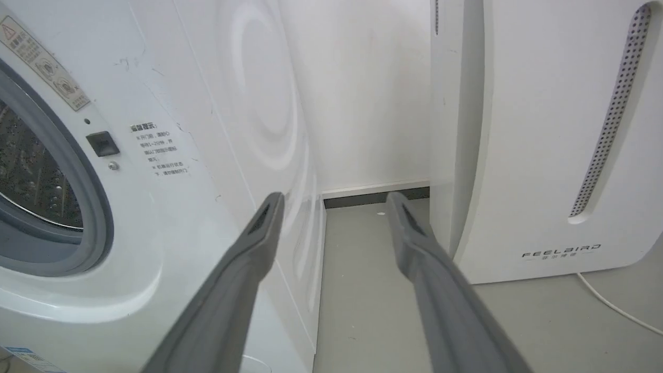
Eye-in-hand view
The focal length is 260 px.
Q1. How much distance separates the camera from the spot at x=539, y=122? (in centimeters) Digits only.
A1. 33.6

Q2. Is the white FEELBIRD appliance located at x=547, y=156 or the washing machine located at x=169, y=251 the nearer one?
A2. washing machine

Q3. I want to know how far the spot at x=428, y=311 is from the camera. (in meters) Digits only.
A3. 0.073

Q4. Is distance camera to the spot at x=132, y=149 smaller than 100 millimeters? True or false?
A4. false

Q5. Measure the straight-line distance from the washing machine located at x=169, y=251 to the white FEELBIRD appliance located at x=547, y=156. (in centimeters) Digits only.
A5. 50.2

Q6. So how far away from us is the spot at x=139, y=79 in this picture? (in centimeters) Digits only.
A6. 18.1

